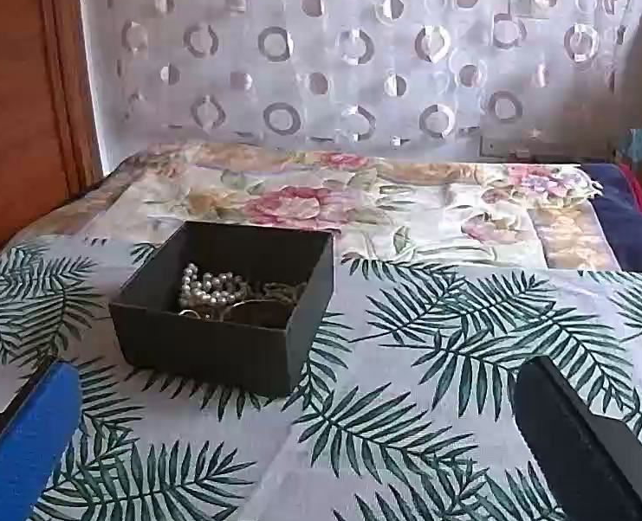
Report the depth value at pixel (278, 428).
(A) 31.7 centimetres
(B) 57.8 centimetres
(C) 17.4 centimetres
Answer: (A) 31.7 centimetres
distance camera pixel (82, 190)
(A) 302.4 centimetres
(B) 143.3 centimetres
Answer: (B) 143.3 centimetres
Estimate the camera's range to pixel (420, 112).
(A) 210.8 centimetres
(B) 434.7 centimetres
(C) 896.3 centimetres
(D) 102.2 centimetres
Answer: (A) 210.8 centimetres
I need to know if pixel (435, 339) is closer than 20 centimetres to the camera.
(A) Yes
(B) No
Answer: (B) No
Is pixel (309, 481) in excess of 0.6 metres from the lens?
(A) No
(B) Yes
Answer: (A) No
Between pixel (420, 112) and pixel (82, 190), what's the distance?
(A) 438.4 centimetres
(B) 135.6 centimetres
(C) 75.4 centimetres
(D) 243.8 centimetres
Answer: (B) 135.6 centimetres
